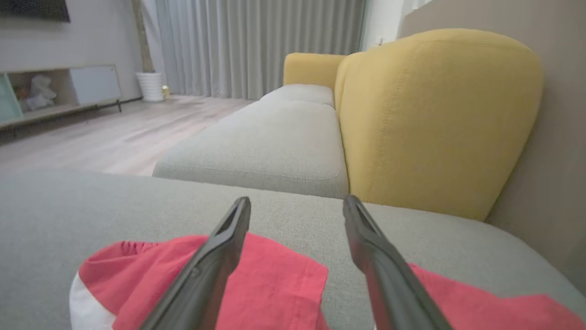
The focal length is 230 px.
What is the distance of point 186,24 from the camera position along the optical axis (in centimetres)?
351.4

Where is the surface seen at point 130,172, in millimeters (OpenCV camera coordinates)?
(-925, 41, 1293)

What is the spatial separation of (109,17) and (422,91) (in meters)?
3.66

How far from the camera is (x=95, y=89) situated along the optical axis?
2270mm

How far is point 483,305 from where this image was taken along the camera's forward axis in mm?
189

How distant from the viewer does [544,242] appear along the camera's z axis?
38.9 centimetres

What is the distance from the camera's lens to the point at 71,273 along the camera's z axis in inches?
9.24

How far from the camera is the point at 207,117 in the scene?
2.59 meters

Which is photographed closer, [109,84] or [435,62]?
[435,62]

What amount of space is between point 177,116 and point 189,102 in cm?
95.6

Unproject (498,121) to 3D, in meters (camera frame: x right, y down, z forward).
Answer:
(0.383, -0.082, 0.424)

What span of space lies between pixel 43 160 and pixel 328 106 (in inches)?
72.74

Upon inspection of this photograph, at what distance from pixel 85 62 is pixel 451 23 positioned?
3290 millimetres

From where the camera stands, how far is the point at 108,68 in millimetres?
2379

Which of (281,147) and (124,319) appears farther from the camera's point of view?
(281,147)

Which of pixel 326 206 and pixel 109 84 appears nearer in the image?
pixel 326 206

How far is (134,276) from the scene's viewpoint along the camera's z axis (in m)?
0.20

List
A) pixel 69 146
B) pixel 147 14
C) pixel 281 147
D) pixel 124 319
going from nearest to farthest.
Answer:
pixel 124 319 → pixel 281 147 → pixel 69 146 → pixel 147 14

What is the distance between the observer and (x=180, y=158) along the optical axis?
2.125 ft

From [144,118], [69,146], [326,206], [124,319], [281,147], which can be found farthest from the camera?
[144,118]

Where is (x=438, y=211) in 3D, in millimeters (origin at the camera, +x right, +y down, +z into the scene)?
(334, 106, 514)

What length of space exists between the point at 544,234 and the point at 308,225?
447mm

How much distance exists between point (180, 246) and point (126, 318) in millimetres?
69
